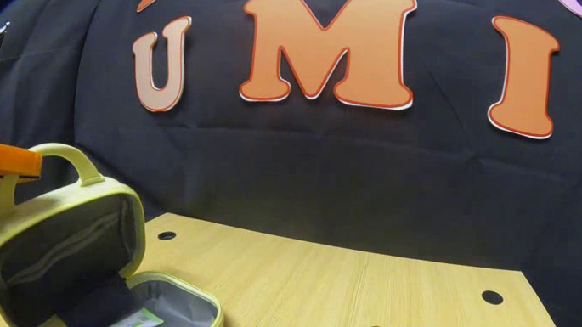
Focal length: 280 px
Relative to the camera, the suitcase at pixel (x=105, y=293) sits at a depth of 12.0 inches.
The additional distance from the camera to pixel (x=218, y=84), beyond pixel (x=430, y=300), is 7.7 inches.
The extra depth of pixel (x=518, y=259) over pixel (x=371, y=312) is 2.9 inches.
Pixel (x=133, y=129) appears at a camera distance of 30.2 inches.
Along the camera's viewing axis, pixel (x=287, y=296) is 17.9 inches out.
